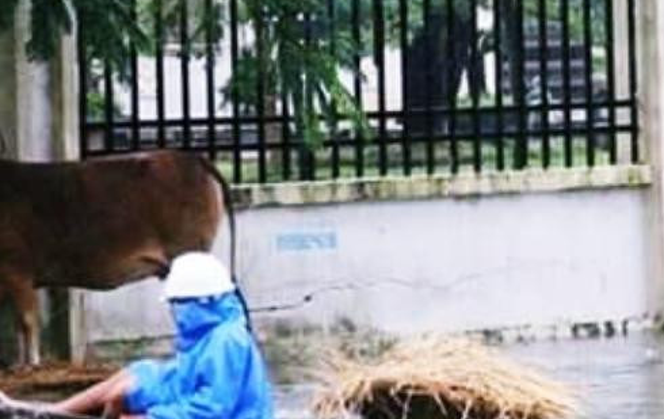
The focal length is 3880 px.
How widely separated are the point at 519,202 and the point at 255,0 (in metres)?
2.92

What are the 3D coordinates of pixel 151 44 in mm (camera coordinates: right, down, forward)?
(-1221, -1116, 26236)

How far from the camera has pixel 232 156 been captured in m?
27.7

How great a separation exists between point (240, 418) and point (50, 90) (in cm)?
884

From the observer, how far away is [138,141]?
2731 centimetres

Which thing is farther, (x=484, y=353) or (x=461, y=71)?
(x=461, y=71)

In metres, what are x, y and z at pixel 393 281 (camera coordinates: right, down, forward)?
(0.44, 0.51, 27.65)

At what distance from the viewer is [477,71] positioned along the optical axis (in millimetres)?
28675

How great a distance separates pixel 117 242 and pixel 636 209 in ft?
16.5

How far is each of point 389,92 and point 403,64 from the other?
485 cm

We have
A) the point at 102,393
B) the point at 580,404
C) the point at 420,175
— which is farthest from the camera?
the point at 420,175

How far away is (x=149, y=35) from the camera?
1069 inches

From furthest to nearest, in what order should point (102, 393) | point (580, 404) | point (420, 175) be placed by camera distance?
1. point (420, 175)
2. point (580, 404)
3. point (102, 393)

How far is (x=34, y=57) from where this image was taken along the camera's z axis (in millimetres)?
25810

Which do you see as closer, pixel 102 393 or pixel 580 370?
pixel 102 393

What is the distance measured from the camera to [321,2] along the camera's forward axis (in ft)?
88.8

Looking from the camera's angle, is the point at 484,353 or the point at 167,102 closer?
the point at 484,353

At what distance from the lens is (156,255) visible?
25.2 meters

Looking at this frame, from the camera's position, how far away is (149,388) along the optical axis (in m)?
17.7

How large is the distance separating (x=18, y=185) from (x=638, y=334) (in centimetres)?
567

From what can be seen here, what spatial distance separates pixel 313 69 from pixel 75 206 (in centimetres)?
227

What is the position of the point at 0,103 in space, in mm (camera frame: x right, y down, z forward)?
(-2220, -709, 26087)

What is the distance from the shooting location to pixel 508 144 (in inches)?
1193
